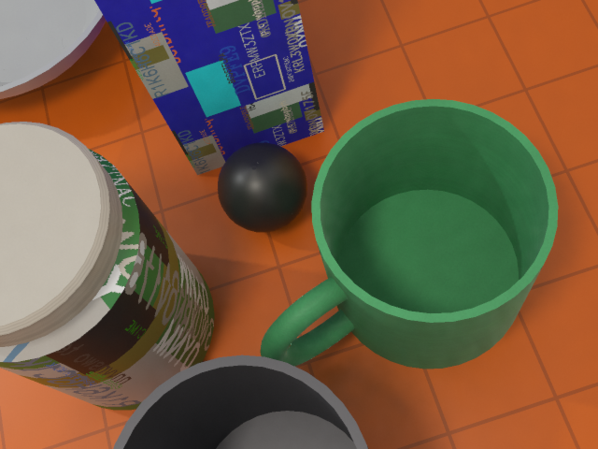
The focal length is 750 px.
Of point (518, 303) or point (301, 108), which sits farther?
point (301, 108)

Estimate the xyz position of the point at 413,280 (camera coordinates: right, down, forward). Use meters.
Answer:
(0.049, 0.024, 0.323)

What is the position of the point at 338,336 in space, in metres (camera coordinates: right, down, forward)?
(0.016, 0.045, 0.300)

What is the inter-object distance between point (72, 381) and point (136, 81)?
182 mm

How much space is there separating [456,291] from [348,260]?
48mm

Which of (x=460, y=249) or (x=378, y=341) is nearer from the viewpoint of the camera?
(x=378, y=341)

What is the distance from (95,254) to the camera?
0.213 metres

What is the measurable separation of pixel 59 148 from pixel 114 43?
0.614 feet

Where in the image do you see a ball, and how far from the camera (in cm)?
(262, 187), 31.1 cm

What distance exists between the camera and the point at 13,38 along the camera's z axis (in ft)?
1.320

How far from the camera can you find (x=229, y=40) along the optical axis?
0.914 feet

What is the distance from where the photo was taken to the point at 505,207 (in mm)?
310

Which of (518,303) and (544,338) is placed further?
(544,338)

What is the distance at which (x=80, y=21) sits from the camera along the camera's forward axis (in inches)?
15.76

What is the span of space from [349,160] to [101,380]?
0.121 meters

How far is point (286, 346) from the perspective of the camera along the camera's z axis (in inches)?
10.39

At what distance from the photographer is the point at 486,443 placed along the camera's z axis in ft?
0.978

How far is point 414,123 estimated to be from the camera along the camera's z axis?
28.3 cm
